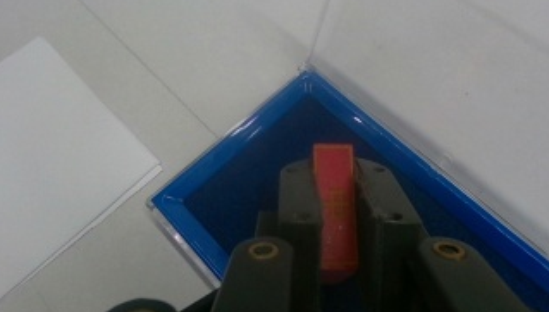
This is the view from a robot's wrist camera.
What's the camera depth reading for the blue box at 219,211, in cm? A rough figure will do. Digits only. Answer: 14
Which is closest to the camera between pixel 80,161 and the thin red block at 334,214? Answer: thin red block at 334,214
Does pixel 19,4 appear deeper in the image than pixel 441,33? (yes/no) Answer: yes
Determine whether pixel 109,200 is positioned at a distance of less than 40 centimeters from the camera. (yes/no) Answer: yes
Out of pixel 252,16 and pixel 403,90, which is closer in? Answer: pixel 403,90
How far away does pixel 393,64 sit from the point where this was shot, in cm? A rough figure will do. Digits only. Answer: 17
